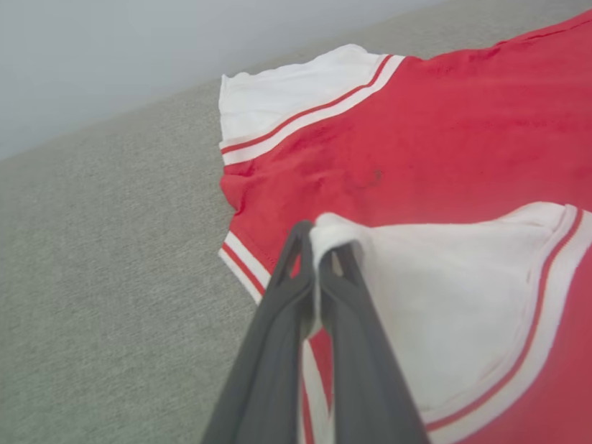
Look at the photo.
Along the camera's viewing axis, pixel (5,235) is 10.7 inches out.
As the crow flies, pixel (5,235) to pixel (227,225) is 6.8 inches.
Relative to the camera, pixel (436,149) sits at a depth of 8.9 inches.
The real-world distance between pixel (136,174) and pixel (164,427) is approximately 7.1 inches.
The distance between the camera and pixel (136,174) comes out to 11.0 inches.
Between pixel (108,288) and pixel (164,427), the one lying at greater depth is pixel (108,288).
Of pixel (514,6) and pixel (227,225), the camera is closer to pixel (227,225).
